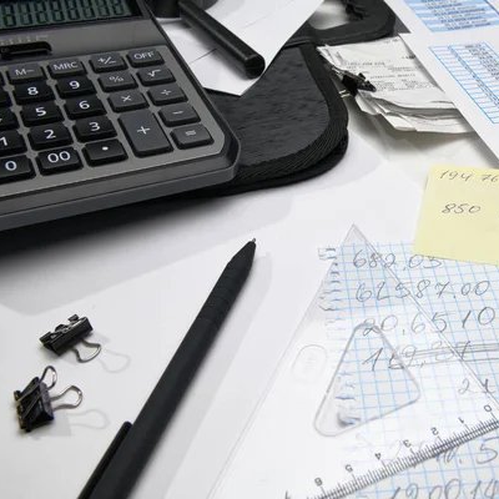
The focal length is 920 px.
(1) At what distance from the camera does the calculator button at (144, 132) appear?
[A] 19.0cm [B] 76.4cm [C] 38.1cm [D] 153.1cm
Solution: C
(2) Give me the depth of the paper document pile at (398, 86).
[A] 89.2cm [B] 46.5cm
Solution: B
(3) Distance of the black binder clip at (41, 401) from the lens?
[A] 32.3cm [B] 20.3cm [C] 51.4cm
Solution: A
